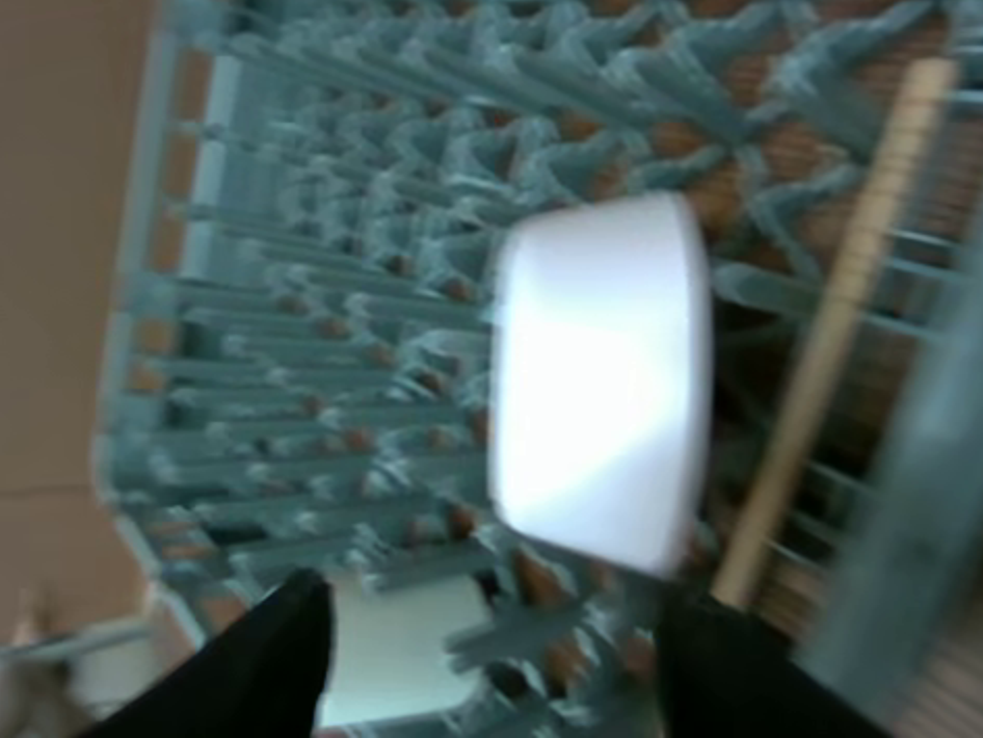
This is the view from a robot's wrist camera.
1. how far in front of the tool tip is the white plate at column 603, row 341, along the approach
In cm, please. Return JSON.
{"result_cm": 10.4}
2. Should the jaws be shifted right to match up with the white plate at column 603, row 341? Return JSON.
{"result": true}
